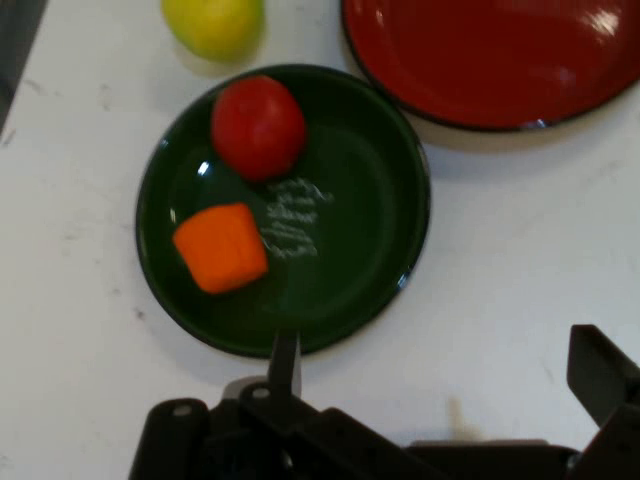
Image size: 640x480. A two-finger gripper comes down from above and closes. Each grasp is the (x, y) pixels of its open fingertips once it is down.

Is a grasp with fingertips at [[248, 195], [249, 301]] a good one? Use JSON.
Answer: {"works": true}

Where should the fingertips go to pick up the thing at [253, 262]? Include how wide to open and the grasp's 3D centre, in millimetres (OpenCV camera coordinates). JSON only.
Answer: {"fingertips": [[183, 278], [275, 231]], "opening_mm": 76, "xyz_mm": [-66, 11, 438]}

